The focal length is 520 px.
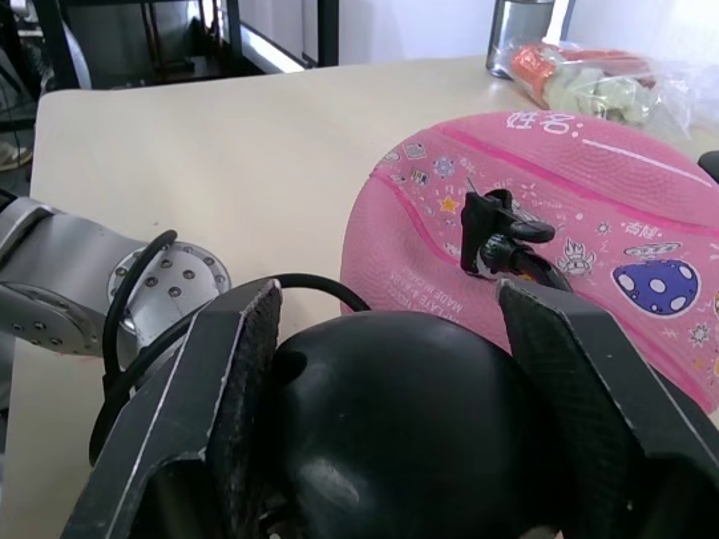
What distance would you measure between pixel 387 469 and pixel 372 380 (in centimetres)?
1.2

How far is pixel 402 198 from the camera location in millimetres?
233

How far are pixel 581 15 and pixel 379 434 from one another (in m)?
1.016

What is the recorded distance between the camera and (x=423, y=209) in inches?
9.08

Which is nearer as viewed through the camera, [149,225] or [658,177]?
[658,177]

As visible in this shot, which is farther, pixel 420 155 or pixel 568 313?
pixel 420 155

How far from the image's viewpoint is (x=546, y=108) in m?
0.651

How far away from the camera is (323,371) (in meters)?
0.074

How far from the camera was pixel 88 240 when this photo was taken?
0.782 ft

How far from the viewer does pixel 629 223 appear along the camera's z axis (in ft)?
0.617

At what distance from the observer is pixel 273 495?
7.1 centimetres

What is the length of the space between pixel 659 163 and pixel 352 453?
0.185 metres

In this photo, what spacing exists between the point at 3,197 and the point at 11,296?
0.161 ft

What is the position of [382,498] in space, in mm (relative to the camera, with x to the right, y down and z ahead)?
(3, 27, 62)

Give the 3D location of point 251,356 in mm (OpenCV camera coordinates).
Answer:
(-16, 13, 75)

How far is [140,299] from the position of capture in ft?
0.732

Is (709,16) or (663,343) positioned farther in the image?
(709,16)

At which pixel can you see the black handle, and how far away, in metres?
(394, 440), 0.066 metres
